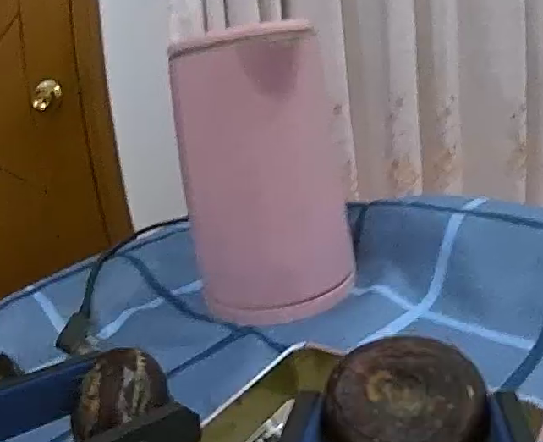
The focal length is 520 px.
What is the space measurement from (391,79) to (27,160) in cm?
78.8

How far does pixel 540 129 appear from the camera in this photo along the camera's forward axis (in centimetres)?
119.0

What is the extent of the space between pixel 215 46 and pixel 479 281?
266 millimetres

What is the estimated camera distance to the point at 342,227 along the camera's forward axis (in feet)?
1.40

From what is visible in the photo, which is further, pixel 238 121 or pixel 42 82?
pixel 42 82

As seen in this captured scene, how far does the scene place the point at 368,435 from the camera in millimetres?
101

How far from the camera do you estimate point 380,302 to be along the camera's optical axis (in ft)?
1.32

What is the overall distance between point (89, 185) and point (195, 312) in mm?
744

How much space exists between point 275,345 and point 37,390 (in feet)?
0.77

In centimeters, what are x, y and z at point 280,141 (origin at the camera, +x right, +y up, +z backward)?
(0.5, 5.7, -37.6)

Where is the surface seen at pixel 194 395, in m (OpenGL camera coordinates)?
(-0.055, -0.113, -0.330)

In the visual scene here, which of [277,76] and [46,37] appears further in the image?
[46,37]

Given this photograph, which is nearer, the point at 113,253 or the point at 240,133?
the point at 240,133

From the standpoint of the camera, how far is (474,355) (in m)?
0.32

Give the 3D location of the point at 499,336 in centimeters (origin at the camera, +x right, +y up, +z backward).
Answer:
(16.0, -8.2, -33.5)

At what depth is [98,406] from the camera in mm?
148

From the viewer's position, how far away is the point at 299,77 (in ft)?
1.21

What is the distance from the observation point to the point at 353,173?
1.10 metres

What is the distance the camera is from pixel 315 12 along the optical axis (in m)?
0.98

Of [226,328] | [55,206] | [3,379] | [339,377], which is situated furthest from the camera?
[55,206]

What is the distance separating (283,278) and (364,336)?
79 mm

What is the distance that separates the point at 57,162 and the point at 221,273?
0.78 metres

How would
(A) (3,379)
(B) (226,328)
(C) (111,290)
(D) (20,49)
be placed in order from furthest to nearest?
1. (D) (20,49)
2. (C) (111,290)
3. (B) (226,328)
4. (A) (3,379)
